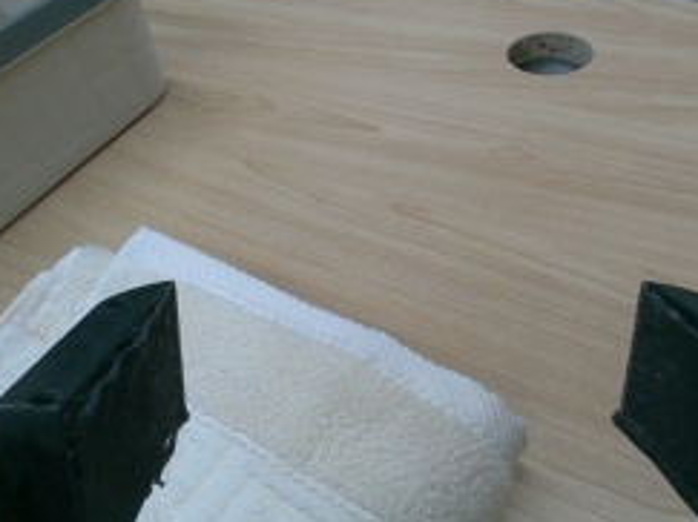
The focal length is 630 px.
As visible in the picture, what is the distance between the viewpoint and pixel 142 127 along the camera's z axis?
14.87 inches

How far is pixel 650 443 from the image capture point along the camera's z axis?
3.39 inches

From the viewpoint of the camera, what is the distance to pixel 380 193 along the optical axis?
306 mm

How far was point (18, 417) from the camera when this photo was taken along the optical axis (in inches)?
2.45

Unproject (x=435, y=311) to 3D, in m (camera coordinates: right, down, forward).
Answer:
(0.035, 0.020, 0.251)

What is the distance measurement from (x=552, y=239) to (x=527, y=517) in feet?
0.404

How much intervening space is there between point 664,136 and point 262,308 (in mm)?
223

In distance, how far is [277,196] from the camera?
0.316 metres

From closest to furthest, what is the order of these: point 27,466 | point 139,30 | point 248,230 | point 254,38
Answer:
1. point 27,466
2. point 248,230
3. point 139,30
4. point 254,38

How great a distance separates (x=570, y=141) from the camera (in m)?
0.313

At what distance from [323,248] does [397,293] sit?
0.149 ft

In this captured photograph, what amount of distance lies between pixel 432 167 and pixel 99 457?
0.265m

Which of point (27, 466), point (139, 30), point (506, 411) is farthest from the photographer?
point (139, 30)

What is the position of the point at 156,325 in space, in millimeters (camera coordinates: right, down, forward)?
(-26, 9, 84)

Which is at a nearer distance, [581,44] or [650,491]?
[650,491]

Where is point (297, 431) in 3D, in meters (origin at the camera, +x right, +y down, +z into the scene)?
(-0.015, 0.048, 0.175)

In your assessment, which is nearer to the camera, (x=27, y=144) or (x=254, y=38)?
(x=27, y=144)

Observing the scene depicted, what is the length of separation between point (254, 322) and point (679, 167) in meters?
0.213

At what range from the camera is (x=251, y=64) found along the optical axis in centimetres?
41.2

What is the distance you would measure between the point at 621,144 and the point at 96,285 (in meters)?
0.247

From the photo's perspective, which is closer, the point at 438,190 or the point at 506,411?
the point at 506,411

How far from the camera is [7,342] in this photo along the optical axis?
218mm

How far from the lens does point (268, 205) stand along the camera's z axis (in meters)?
0.312
